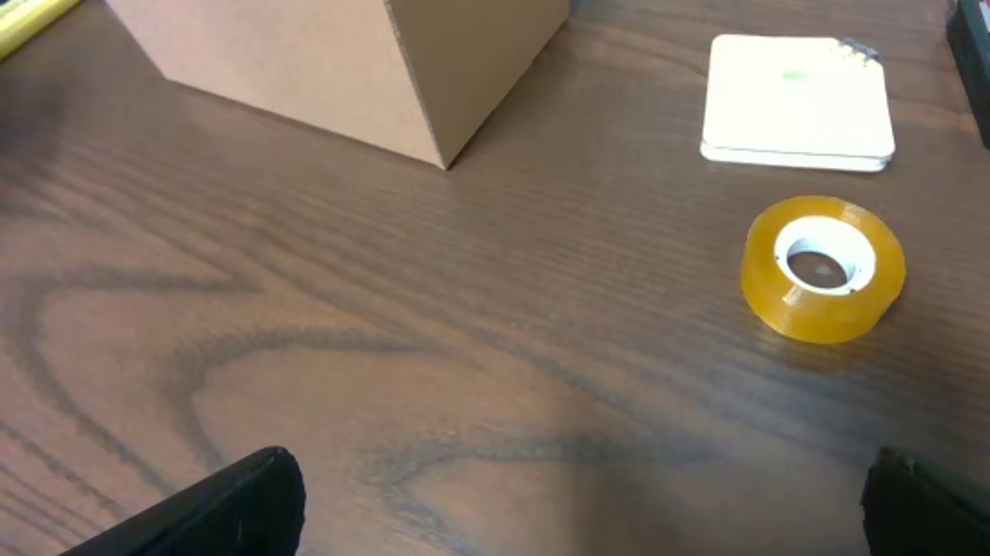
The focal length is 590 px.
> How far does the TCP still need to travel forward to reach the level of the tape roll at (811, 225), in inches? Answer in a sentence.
Along the gripper's pointing direction, the tape roll at (811, 225) lies ahead of the fingertips by 5.5 inches.
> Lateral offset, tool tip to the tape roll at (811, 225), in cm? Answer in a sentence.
For the fingers to line up with the tape roll at (811, 225), the hand should shift 8.9 centimeters right.
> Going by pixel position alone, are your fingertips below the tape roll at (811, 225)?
Yes.
